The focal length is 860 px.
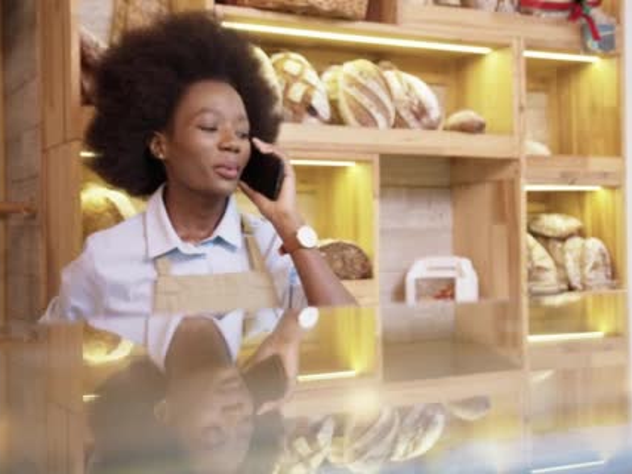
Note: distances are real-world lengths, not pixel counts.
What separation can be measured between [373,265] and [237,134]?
1.84 ft

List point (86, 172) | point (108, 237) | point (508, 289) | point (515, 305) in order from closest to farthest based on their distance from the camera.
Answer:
point (515, 305)
point (108, 237)
point (86, 172)
point (508, 289)

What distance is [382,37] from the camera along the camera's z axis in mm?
2365

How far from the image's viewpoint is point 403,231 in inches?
103

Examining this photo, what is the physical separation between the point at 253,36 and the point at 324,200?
0.51 metres

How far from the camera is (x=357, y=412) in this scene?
0.27m

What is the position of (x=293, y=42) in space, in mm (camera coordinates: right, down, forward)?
(-61, -538, 2392)

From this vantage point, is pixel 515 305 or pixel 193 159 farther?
pixel 193 159

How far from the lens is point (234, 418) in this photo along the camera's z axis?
249 mm

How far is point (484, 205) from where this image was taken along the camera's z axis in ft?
8.44

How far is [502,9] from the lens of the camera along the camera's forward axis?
2488 millimetres

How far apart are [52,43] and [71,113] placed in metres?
0.22

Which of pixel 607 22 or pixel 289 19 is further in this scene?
pixel 607 22

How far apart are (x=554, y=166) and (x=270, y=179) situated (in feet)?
3.29

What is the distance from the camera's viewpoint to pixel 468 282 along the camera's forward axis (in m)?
2.52

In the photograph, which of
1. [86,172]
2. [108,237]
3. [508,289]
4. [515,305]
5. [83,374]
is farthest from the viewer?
[508,289]

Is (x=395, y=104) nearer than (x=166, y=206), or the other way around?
(x=166, y=206)

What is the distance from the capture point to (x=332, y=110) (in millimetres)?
2313

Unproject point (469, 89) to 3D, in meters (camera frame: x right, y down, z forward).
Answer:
(0.47, -0.45, 2.63)

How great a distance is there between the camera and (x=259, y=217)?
6.77 ft

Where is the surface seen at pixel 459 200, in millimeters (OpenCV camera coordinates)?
(448, -113, 2680)

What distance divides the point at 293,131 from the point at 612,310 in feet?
4.78

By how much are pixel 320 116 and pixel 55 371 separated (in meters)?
1.85
